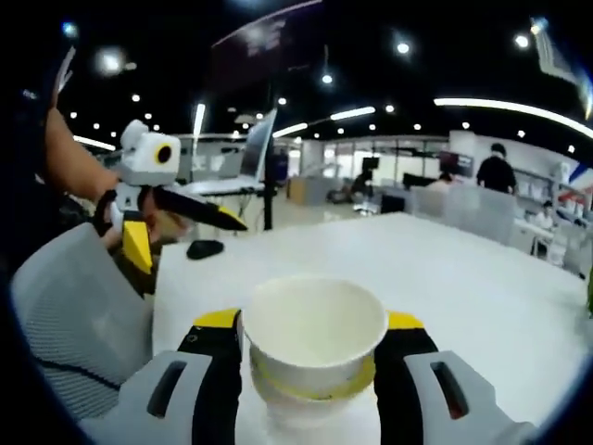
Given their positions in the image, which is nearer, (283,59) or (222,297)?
(222,297)

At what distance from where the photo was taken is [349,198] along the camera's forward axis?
19.163 feet

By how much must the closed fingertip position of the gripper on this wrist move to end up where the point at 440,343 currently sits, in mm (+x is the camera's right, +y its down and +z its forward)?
(179, 111, 61)

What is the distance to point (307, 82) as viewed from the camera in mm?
3108

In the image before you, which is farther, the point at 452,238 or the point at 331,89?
the point at 331,89

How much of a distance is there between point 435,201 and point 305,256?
1860 millimetres

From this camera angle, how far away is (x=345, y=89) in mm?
3302

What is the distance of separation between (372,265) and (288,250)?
21.1cm

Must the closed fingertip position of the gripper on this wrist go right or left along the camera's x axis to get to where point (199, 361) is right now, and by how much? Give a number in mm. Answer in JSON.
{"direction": "left", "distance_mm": 50}

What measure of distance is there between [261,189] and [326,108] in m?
4.85

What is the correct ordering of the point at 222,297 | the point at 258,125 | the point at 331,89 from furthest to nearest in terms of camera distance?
the point at 331,89 > the point at 258,125 > the point at 222,297

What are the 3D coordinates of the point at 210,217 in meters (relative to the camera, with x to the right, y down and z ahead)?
(-0.124, -0.010, 0.235)

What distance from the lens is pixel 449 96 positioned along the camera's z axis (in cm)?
242.8

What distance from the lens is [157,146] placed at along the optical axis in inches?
6.42

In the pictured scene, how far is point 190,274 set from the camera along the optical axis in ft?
1.10

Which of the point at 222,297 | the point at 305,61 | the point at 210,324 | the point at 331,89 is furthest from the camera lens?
the point at 331,89

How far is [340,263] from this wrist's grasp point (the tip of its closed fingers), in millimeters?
320

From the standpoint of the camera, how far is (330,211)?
4.87 m

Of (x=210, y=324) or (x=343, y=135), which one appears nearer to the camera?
(x=210, y=324)

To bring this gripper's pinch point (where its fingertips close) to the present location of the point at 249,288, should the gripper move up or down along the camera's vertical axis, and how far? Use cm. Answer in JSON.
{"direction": "down", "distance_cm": 5.6}

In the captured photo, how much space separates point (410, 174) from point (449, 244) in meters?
4.90

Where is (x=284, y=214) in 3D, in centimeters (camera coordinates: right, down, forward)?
(-46.5, -23.6, 440.8)

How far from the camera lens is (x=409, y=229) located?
0.77 m

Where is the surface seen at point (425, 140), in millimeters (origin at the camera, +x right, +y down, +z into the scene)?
(3622, -2553, 4707)

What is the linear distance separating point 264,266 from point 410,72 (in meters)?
3.69

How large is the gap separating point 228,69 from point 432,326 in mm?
986

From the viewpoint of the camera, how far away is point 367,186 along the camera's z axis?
17.706 ft
